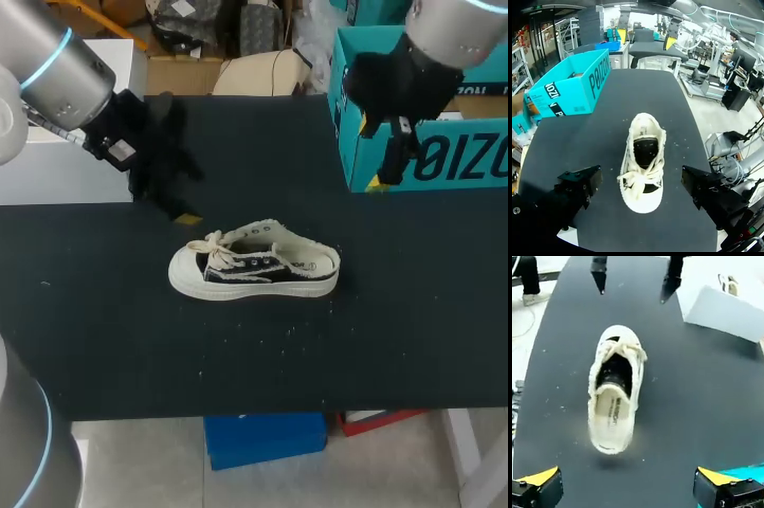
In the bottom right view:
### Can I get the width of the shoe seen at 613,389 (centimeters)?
8.4

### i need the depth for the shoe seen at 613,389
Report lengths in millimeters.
291

